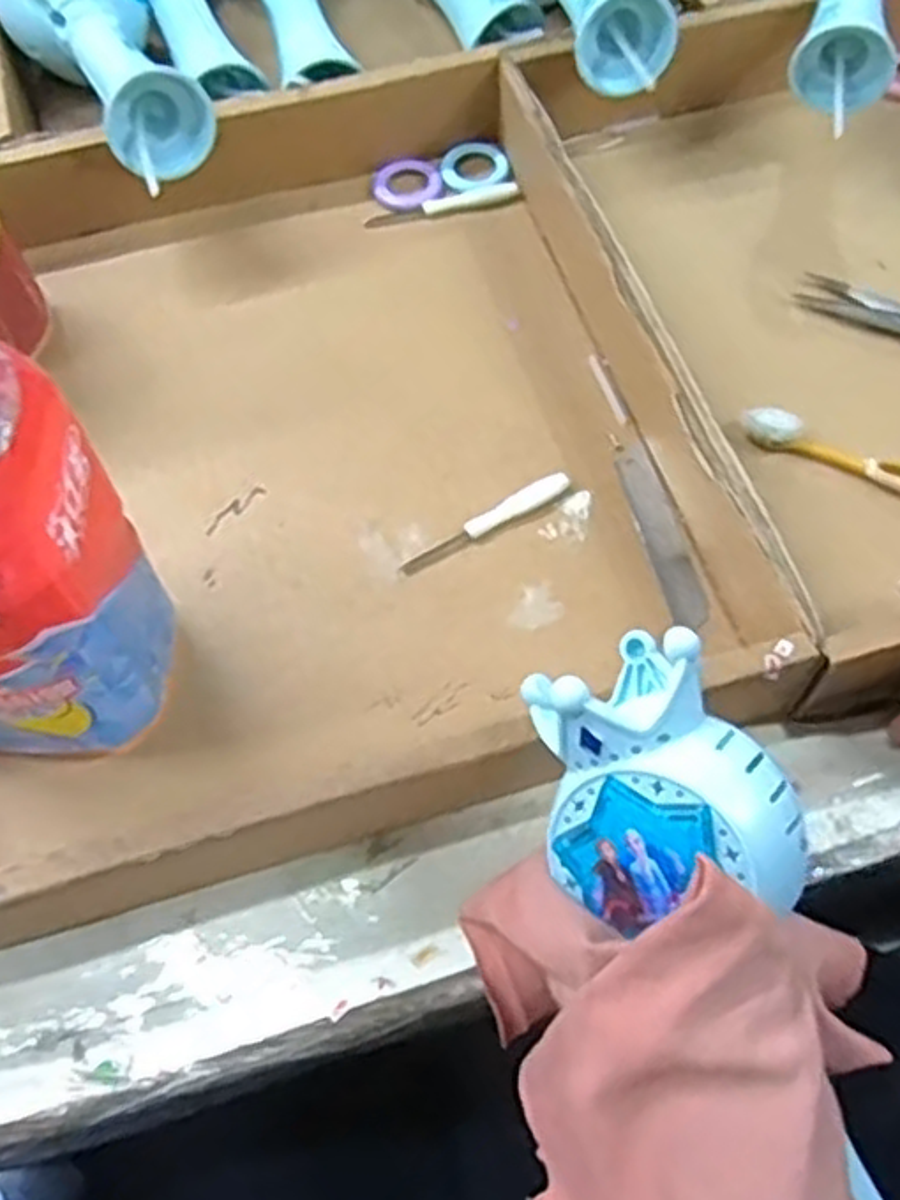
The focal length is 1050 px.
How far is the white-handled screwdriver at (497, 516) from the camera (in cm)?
46.6
